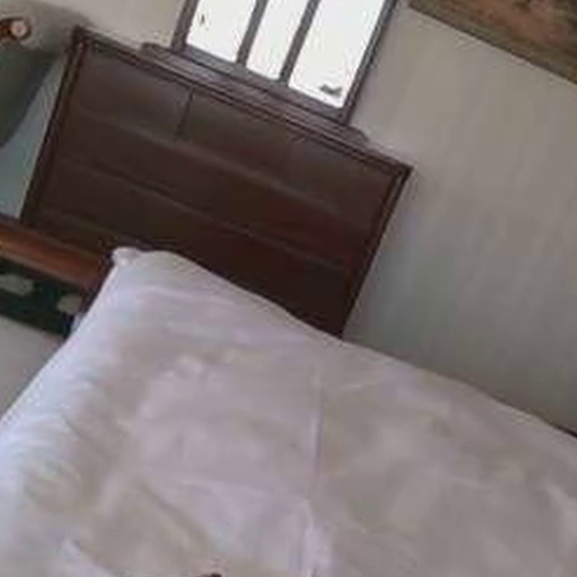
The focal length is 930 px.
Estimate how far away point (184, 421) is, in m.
1.08
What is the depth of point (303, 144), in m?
3.01
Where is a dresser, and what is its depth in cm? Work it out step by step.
Position in the image: (170, 155)
Edges: (49, 122), (380, 236)
Size in the image = √((380 − 49)² + (236 − 122)²) = 350 px
Physical size ≈ 111.4 cm
Distance = focal length × physical size ÷ size in the image = 930 × 111.4 ÷ 350 = 296.0 cm
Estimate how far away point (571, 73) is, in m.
3.44
